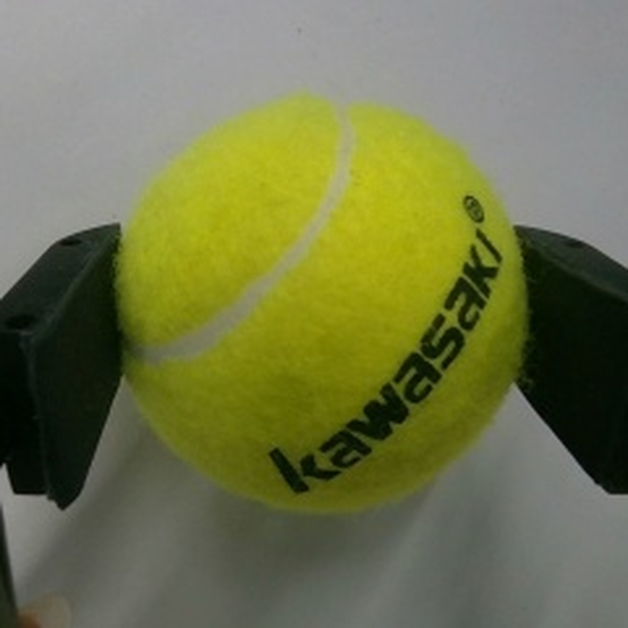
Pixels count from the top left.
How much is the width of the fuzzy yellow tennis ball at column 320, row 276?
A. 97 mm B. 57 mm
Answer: B. 57 mm
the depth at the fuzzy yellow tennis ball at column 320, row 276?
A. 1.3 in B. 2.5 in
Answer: B. 2.5 in
